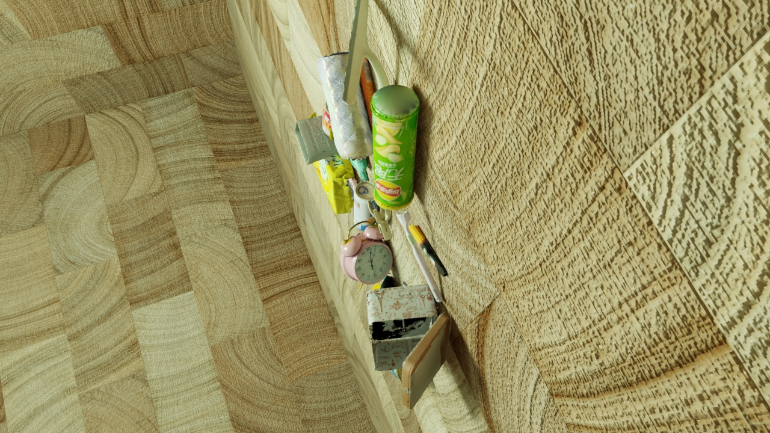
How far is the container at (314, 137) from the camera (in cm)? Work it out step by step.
Opposite edges: (306, 118), (321, 159)
Real size parallel to the image plane ~ 10.0 cm
Apparent size = sqrt((321 - 306)**2 + (159 - 118)**2) = 44 px
Focal length ~ 550 px
Depth = focal length * real size / apparent size = 550 * 10.0 / 44 = 125.0 cm
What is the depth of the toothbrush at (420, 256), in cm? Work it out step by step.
Opposite edges: (400, 209), (442, 301)
Real size parallel to the image plane ~ 17.5 cm
Apparent size = sqrt((442 - 400)**2 + (301 - 209)**2) = 101 px
Depth = focal length * real size / apparent size = 550 * 17.5 / 101 = 95.3 cm
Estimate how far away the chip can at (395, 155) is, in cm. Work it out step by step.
Opposite edges: (395, 84), (395, 210)
Real size parallel to the image plane ~ 19.7 cm
Apparent size = 210 - 84 = 126 px
Depth = focal length * real size / apparent size = 550 * 19.7 / 126 = 86.0 cm
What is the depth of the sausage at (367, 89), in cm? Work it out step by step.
Opposite edges: (365, 59), (371, 127)
Real size parallel to the image plane ~ 12.4 cm
Apparent size = sqrt((371 - 365)**2 + (127 - 59)**2) = 68 px
Depth = focal length * real size / apparent size = 550 * 12.4 / 68 = 100.3 cm
